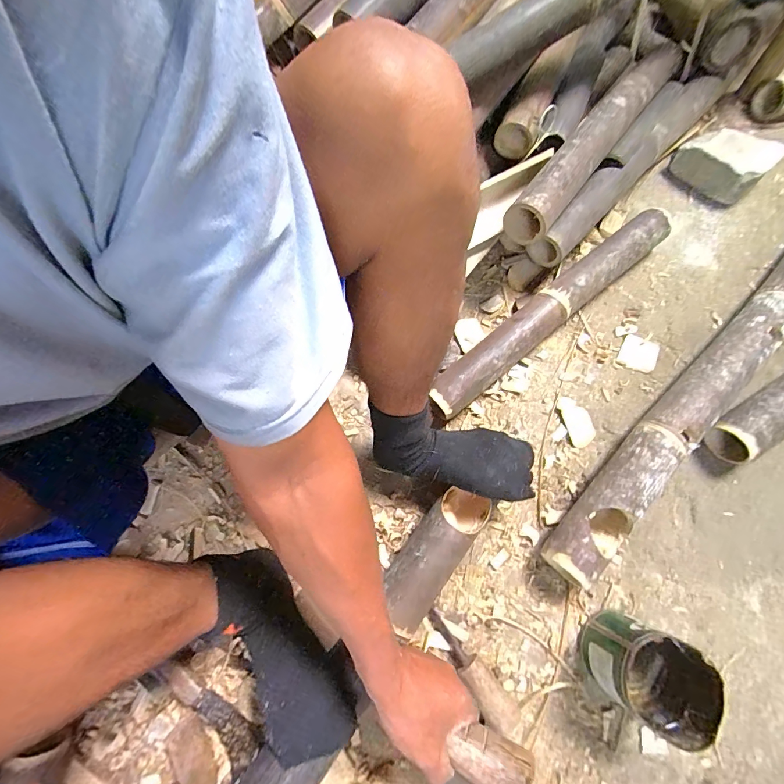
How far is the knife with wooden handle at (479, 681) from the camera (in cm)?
48.9
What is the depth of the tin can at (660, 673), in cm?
44.5
